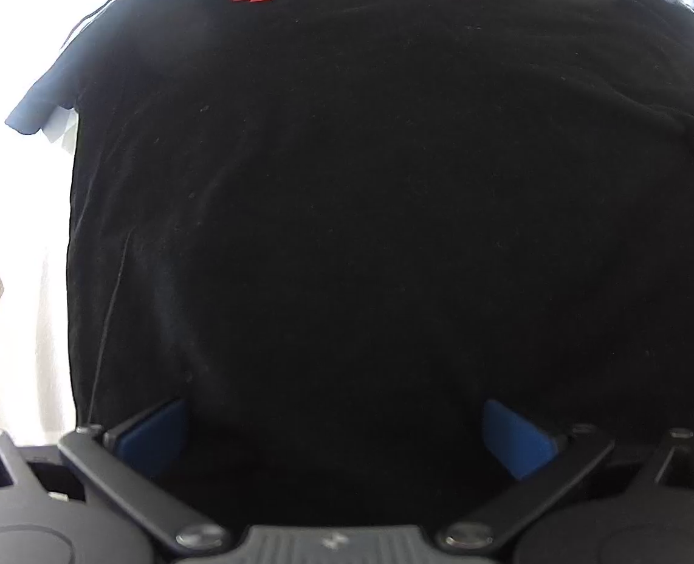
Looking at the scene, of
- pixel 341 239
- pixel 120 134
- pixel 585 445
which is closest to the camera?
pixel 585 445

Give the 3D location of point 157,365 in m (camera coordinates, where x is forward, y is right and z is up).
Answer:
(0.174, -0.079, -0.034)

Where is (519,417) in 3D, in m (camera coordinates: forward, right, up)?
(0.117, 0.049, -0.038)

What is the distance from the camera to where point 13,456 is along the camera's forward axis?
69 millimetres

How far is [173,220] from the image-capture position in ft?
0.649

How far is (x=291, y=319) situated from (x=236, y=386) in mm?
33

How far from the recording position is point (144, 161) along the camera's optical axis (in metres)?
0.212

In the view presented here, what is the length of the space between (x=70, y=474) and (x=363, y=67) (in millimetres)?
229

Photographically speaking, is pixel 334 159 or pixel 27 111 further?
pixel 27 111

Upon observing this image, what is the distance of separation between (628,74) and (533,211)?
0.454ft

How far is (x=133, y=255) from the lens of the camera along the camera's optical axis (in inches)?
7.65

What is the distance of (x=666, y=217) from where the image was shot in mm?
179

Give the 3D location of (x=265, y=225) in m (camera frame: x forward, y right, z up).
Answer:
(0.192, -0.035, 0.025)

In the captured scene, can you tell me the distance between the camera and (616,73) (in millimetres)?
218

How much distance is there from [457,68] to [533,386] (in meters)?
0.168

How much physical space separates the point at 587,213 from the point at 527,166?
1.41 inches

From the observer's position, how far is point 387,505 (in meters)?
0.147

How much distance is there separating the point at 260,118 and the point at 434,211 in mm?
102

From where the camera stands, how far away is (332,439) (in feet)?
0.515

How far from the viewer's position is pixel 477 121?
0.207 metres

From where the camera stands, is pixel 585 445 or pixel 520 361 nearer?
pixel 585 445

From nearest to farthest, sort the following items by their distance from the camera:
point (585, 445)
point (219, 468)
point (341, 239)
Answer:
point (585, 445) < point (219, 468) < point (341, 239)

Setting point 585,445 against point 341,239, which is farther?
point 341,239
